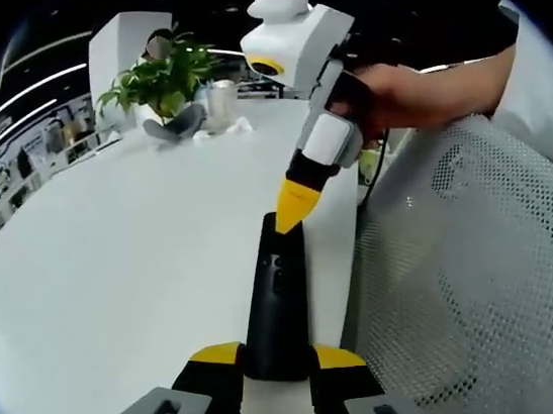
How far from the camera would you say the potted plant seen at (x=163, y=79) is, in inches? It's 17 in away.
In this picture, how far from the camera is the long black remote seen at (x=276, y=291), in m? Depth: 0.13 m.
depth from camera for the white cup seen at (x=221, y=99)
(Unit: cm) The depth is 50 cm.
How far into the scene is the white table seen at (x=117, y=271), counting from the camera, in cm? 16 cm or so.
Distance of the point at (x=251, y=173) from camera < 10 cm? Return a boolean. False
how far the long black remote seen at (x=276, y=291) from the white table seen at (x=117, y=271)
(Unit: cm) ~16 cm
